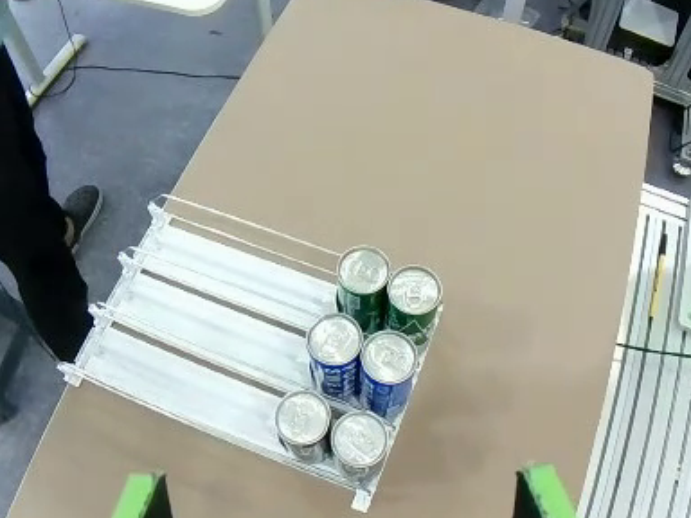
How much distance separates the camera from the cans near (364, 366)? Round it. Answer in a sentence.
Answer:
It's roughly 57 centimeters from the lens.
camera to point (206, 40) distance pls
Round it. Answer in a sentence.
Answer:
It's about 224 centimeters away.
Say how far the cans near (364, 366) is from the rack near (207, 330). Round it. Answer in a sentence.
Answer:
I get 24 centimeters.
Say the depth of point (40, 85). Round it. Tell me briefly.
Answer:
Maybe 209 centimeters.
